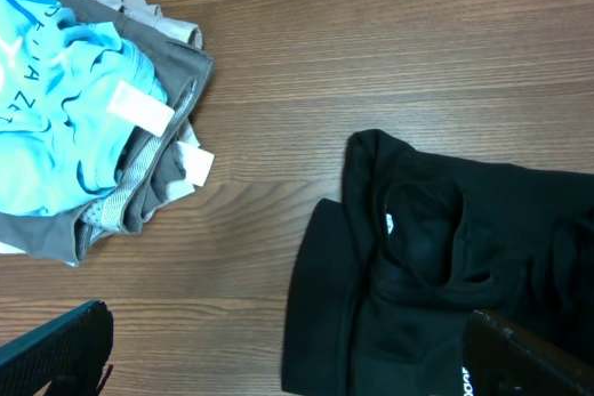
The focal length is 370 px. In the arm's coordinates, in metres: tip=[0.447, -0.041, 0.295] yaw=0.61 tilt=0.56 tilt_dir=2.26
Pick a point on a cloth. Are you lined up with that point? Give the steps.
Cloth: at (455, 236)
Spot straight below the gripper: (302, 251)
Offset right in the picture ≈ 0.145 m
Offset up in the picture ≈ 0.017 m
Picture right, in the arm's axes = (cos(yaw), sin(yaw)) = (cos(0.61), sin(0.61)) = (0.820, 0.573)
Picture up, in the arm's axes = (-sin(yaw), cos(yaw)) = (-0.573, 0.820)
Move = offset right × picture right + offset up × picture up = 0.145 × (0.820, 0.573) + 0.017 × (-0.573, 0.820) = (0.109, 0.097) m
Target = tip + move = (0.447, -0.041) + (0.109, 0.097) = (0.556, 0.056) m
Distance to move = √(0.109² + 0.097²) = 0.146 m
Lined up (within 0.02 m)? 0.146 ≥ 0.02, so no
